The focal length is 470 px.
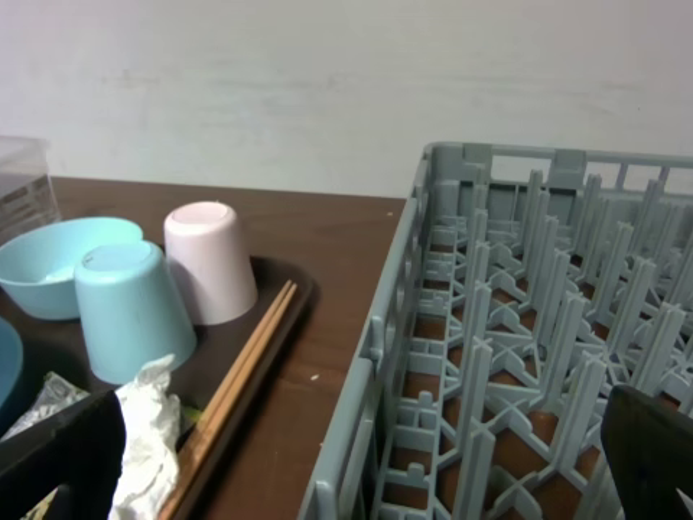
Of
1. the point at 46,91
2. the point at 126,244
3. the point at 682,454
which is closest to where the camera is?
the point at 682,454

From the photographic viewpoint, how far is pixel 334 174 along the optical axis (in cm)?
62.4

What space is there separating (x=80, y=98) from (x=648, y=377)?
0.713 metres

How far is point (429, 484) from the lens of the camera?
244 millimetres

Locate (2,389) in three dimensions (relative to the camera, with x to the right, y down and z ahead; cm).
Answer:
(-21.6, 8.1, 30.1)

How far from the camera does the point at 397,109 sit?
0.565 meters

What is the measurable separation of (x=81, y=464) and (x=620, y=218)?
0.481 m

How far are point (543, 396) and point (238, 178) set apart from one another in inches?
19.45

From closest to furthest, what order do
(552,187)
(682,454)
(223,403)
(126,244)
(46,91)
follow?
(682,454)
(223,403)
(126,244)
(552,187)
(46,91)

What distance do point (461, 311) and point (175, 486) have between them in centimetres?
24.9

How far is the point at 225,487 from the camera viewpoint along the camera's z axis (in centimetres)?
26.7

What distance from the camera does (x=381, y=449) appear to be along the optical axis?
25.4 centimetres

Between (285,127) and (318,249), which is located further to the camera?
(285,127)

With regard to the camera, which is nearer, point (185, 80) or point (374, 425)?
point (374, 425)

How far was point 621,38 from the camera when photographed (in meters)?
0.482

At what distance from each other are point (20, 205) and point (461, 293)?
1.489 ft

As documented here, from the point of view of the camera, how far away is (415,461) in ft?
0.876

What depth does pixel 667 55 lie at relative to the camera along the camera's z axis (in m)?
0.481

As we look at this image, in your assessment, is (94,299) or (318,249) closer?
(94,299)

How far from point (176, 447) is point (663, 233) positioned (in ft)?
1.424

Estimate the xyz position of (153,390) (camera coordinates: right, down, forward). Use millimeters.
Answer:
(-113, 77, 281)

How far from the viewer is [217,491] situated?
10.42 inches

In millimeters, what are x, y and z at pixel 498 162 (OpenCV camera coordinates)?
(184, -118, 556)
